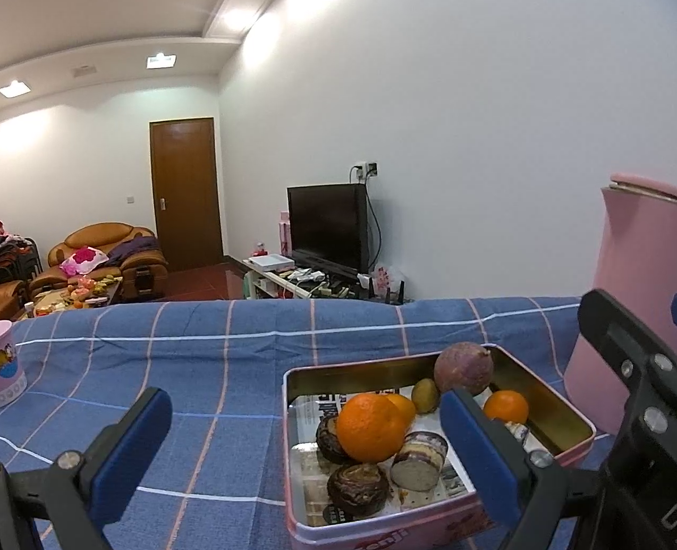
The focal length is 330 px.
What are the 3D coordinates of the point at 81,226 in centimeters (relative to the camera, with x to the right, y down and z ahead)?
(-318.2, -68.6, 311.2)

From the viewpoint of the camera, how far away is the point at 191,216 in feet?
13.084

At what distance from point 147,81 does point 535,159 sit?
14.901 feet

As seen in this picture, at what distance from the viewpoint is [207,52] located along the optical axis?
304.2 cm

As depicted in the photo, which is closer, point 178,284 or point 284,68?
point 284,68

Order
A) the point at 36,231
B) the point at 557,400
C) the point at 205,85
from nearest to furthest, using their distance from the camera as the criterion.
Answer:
the point at 557,400, the point at 36,231, the point at 205,85

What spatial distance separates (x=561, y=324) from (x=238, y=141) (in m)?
3.689

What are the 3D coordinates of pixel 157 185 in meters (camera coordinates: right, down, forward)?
(-2.303, -1.203, 3.644)

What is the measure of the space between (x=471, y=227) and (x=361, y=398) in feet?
3.833

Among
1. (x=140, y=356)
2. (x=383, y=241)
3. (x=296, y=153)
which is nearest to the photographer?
(x=140, y=356)

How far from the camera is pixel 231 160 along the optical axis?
12.058 feet

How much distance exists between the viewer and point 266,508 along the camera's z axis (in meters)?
0.163

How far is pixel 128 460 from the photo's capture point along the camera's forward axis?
2.46 inches

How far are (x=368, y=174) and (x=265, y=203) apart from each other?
60.29 inches

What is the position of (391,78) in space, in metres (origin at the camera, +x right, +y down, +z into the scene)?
(0.284, -0.972, 1.394)

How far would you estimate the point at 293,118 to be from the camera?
2.265 meters

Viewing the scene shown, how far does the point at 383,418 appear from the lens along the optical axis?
0.183 metres

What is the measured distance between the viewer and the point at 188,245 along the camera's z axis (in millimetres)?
4032

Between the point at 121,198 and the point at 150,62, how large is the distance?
1.803 metres

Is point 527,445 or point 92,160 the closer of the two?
point 527,445

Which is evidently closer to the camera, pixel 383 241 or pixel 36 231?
pixel 383 241

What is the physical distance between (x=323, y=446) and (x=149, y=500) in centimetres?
13.1

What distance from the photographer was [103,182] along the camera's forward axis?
3.206 meters
